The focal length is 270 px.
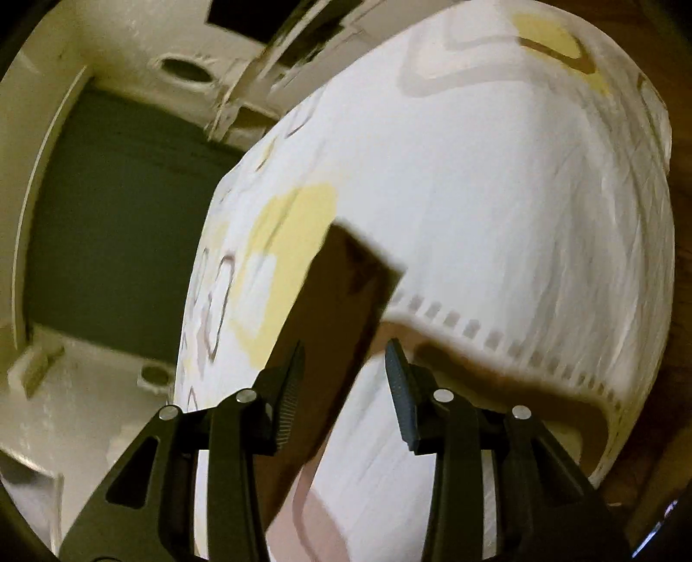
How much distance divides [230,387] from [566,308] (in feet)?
1.327

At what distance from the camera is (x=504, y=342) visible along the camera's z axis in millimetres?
92

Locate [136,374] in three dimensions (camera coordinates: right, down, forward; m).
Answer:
(-2.360, 1.102, 2.181)

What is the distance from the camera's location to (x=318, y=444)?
0.165 metres

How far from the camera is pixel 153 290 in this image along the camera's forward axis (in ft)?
7.279

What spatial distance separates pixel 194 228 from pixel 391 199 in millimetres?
2736

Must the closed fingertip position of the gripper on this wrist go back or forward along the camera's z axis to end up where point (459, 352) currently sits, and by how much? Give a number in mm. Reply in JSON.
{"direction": "back", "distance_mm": 22}

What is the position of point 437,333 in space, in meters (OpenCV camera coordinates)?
(0.044, 0.027, 0.120)

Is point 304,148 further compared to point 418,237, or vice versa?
point 304,148

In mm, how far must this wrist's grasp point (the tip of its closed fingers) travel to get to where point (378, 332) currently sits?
28

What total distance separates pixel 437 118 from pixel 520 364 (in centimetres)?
15.7

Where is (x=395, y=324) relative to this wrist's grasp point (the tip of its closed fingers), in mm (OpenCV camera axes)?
(26, -11, 13)

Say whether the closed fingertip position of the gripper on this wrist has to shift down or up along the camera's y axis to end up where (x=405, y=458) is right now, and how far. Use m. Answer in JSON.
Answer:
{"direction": "down", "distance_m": 0.056}

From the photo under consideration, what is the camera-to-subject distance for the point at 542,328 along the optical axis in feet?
0.263

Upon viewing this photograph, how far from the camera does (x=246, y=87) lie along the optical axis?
1449 mm

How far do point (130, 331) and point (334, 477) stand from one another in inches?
120.61

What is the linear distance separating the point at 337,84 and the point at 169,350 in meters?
3.020

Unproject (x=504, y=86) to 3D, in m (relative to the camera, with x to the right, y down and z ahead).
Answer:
(0.097, -0.116, 0.108)

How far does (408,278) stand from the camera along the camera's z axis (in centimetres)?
14.3

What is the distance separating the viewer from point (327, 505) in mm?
138

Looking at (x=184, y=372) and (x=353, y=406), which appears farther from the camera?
(x=184, y=372)

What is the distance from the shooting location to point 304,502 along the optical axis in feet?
0.517

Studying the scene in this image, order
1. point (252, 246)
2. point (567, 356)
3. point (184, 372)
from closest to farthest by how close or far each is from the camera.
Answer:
point (567, 356) → point (252, 246) → point (184, 372)

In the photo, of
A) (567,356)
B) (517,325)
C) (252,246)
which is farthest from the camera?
(252,246)

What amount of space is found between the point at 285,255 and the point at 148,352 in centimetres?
300.7

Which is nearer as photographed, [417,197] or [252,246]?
[417,197]

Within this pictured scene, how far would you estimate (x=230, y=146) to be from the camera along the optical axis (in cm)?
233.1
